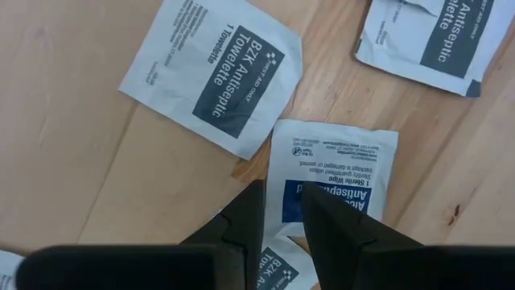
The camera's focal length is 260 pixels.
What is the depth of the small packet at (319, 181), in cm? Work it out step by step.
Real size: about 5.1 cm
Edges: (268, 176), (386, 189)
Size in pixels = sqrt((386 - 268)^2 + (189 - 176)^2) = 119 px
Depth = focal length * real size / size in pixels = 260 * 5.1 / 119 = 11.1 cm
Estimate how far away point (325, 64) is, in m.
0.10
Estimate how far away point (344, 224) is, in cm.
6.8
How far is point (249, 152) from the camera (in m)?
0.10
